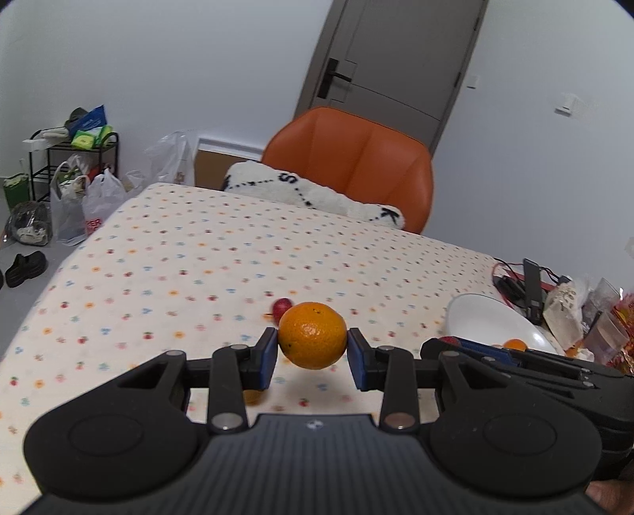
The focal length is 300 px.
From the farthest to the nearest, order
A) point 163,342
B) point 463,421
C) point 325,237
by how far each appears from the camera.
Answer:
point 325,237 > point 163,342 > point 463,421

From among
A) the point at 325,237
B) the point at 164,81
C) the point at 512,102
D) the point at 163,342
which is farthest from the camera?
the point at 164,81

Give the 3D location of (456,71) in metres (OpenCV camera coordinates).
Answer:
(0.858, -1.167, 1.344)

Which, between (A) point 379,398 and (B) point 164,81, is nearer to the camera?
(A) point 379,398

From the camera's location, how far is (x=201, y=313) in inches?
9.36

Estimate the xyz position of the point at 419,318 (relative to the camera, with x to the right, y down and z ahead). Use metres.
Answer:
(0.120, 0.061, 0.320)

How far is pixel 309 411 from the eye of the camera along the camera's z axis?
0.194 m

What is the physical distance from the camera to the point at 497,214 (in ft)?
3.705

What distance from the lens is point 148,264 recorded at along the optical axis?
26.4 centimetres

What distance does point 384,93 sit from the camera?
56.01 inches

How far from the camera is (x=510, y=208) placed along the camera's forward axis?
1.049 m

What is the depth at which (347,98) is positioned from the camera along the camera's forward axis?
1427 millimetres

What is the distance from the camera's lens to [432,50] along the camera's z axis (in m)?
1.267

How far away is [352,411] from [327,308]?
0.331 feet

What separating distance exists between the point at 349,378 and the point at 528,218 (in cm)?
114.5

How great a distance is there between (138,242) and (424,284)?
1.210 ft

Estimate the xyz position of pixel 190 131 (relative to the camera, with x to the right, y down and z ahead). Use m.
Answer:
(-0.689, -0.745, 1.417)

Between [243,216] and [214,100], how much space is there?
1.327 m

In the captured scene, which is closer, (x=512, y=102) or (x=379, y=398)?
(x=379, y=398)

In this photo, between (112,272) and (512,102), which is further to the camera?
(512,102)

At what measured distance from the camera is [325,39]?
1.212 meters

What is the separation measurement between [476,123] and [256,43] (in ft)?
4.064

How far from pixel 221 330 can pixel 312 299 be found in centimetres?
10.2
